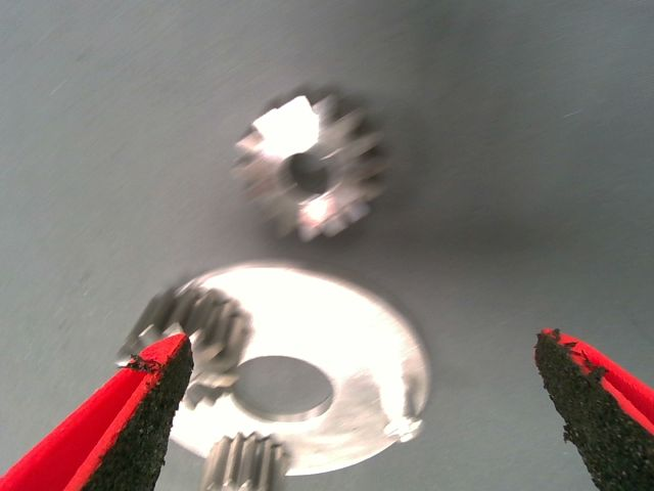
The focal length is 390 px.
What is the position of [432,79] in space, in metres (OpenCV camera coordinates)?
(0.029, -0.046, 0.112)

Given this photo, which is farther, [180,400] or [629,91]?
[629,91]

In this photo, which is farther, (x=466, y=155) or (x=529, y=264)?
(x=529, y=264)

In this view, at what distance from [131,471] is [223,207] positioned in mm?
86

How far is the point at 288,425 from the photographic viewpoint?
0.646 ft

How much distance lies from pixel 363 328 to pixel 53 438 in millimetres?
114

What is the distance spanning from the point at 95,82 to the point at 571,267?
17.6cm

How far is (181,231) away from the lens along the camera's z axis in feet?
0.465

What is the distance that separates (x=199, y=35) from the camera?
0.356 ft

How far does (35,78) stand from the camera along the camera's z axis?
4.55 inches

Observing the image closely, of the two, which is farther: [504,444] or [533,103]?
[504,444]

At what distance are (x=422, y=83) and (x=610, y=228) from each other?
89 mm

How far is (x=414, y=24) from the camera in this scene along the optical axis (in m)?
0.105

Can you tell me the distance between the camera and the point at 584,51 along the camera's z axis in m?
0.108

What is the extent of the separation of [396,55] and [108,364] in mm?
177

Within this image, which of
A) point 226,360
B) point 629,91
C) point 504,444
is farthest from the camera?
point 504,444

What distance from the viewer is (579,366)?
0.267 feet

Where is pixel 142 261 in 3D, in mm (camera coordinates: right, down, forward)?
(-73, 8, 149)

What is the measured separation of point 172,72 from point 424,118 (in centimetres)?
7.6

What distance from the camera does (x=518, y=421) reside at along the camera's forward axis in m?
0.198

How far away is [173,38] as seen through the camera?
10.9 cm

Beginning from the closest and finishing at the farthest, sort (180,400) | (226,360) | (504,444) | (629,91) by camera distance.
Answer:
(180,400)
(629,91)
(226,360)
(504,444)

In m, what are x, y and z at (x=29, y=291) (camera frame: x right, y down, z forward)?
(-0.123, 0.021, 0.157)
